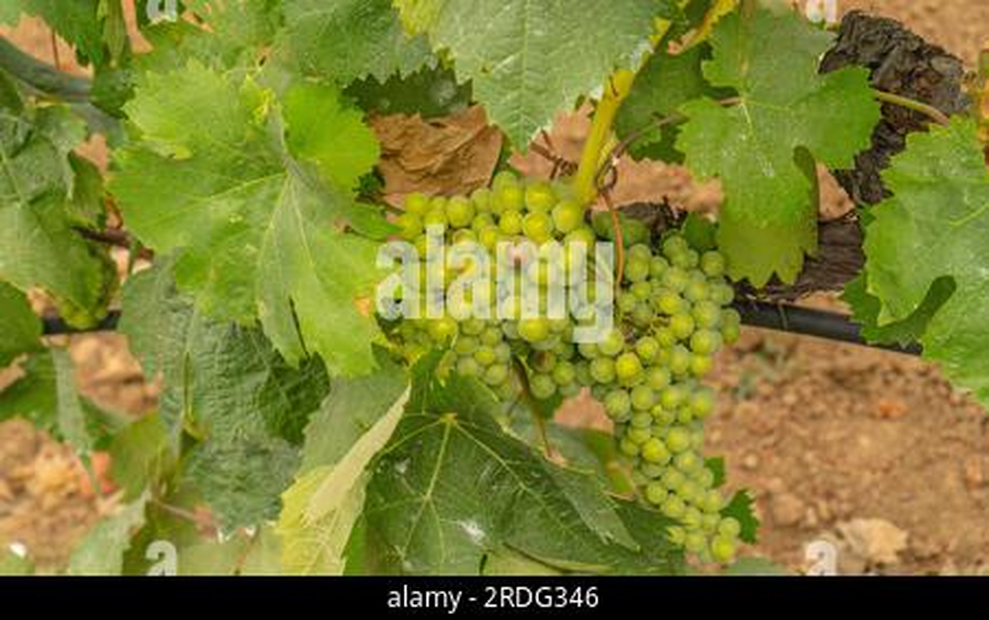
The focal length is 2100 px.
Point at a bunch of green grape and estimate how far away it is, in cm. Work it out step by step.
Position in the image: (612, 363)
Opposite edges: (409, 196), (739, 526)
Size in pixels = √((739 − 409)² + (526 − 196)²) = 467 px
Real size ≈ 23.6 cm
Depth = focal length × real size / size in pixels = 2100 × 23.6 / 467 = 106.1 cm
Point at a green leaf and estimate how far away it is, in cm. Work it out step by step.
Position in the image: (491, 495)
Opposite edges: (383, 458), (675, 563)
Size in pixels = √((675 − 383)² + (563 − 458)²) = 310 px
Real size ≈ 16.1 cm
Depth = focal length × real size / size in pixels = 2100 × 16.1 / 310 = 109.1 cm
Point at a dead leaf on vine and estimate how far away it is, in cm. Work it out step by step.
Position in the image: (436, 152)
Opposite edges: (381, 161), (499, 148)
Size in pixels = √((499 − 381)² + (161 − 148)²) = 119 px
Real size ≈ 6.3 cm
Depth = focal length × real size / size in pixels = 2100 × 6.3 / 119 = 111.2 cm
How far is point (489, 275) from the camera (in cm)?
102.2
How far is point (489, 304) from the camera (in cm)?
102.6
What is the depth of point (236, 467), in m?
1.29
